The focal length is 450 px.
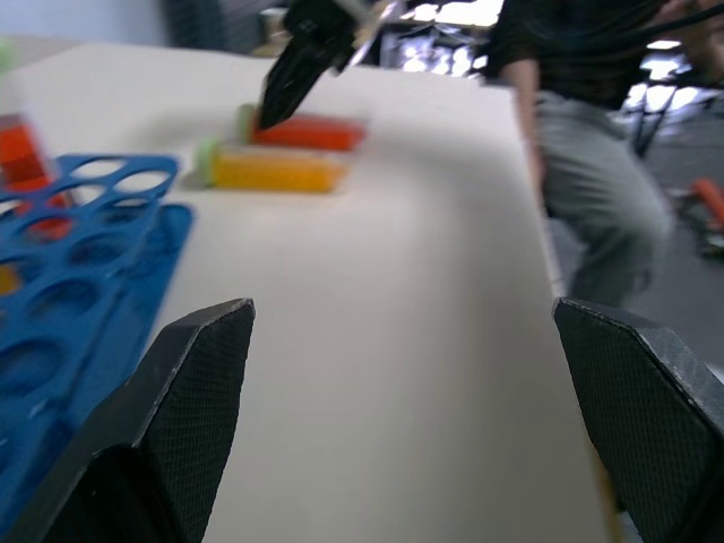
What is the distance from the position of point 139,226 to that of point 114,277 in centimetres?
3.9

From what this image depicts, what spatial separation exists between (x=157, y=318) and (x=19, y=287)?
0.06 m

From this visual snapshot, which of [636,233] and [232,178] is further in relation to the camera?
[636,233]

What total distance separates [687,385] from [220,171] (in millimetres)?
326

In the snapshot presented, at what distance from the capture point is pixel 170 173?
0.27 m

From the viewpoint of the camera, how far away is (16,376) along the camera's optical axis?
0.17 m

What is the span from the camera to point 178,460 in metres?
0.06

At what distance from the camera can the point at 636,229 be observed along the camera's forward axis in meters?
0.85

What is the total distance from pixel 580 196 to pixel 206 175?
776 millimetres

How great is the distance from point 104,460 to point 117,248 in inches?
7.58

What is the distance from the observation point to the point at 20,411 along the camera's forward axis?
0.15 m

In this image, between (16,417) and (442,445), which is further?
(442,445)

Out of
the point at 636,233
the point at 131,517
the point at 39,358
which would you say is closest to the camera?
the point at 131,517

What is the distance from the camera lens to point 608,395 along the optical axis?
79 millimetres

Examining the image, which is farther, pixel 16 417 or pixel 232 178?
pixel 232 178

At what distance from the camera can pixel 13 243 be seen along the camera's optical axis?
8.52 inches

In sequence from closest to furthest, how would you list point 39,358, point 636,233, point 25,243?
point 39,358 < point 25,243 < point 636,233

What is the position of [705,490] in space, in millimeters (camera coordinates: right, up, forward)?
(47, -30, 61)

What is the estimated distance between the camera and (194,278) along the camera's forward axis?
0.27 meters

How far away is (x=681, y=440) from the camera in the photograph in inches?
2.40

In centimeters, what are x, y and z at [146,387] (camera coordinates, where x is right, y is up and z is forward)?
(-3.1, -1.6, 6.3)

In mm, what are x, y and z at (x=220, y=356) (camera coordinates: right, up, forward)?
(-26, -15, 81)

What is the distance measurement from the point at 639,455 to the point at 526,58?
3.374 feet
